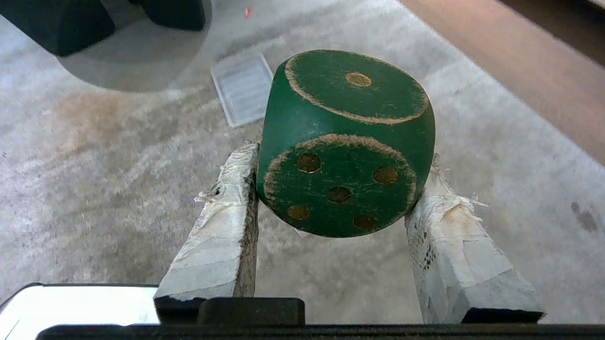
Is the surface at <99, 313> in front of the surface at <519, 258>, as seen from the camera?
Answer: yes
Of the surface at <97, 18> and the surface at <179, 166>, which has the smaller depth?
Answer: the surface at <179, 166>
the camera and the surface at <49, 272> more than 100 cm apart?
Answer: no
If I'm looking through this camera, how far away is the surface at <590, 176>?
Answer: roughly 76.6 cm
